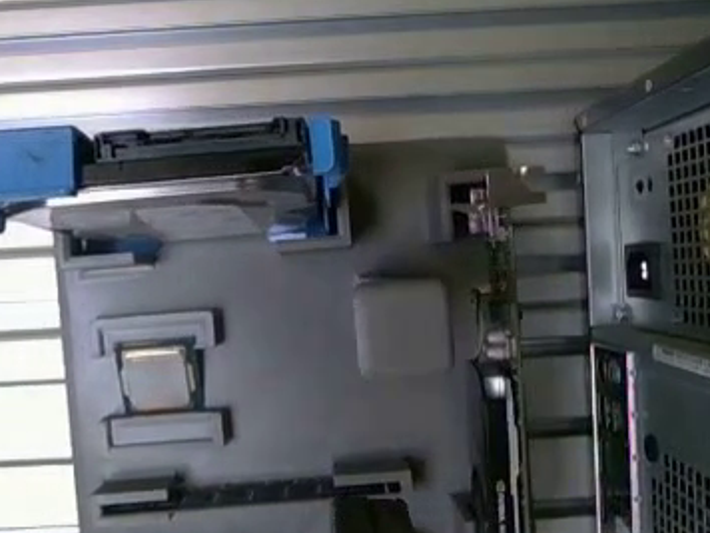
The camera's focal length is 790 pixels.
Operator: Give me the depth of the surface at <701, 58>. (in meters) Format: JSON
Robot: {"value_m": 0.258}
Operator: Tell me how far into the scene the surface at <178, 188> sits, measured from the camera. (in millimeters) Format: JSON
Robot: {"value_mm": 226}
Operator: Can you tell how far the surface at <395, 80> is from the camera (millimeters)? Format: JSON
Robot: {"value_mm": 380}
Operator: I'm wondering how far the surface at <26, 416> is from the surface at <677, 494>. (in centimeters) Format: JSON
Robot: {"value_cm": 28.9}
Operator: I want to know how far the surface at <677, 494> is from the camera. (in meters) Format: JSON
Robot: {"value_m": 0.297}
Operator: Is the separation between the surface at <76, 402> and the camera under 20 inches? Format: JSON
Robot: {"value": true}
